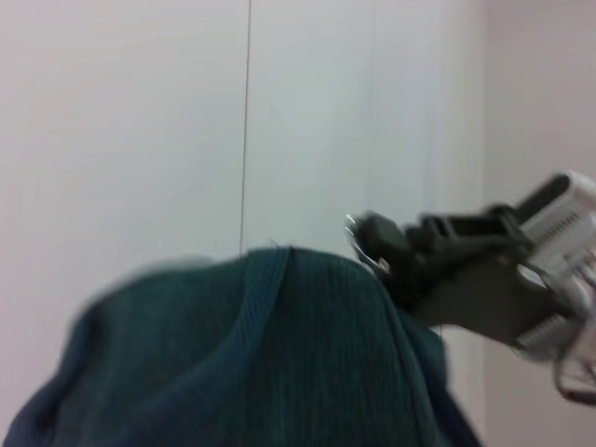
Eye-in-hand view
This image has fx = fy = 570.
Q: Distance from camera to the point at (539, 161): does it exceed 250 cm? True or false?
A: False.
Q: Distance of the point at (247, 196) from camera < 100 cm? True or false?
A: True.
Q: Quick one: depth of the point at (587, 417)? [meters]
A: 1.372
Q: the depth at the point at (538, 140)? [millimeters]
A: 1457
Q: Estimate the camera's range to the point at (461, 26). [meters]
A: 1.356
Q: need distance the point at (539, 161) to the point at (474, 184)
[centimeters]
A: 17.9
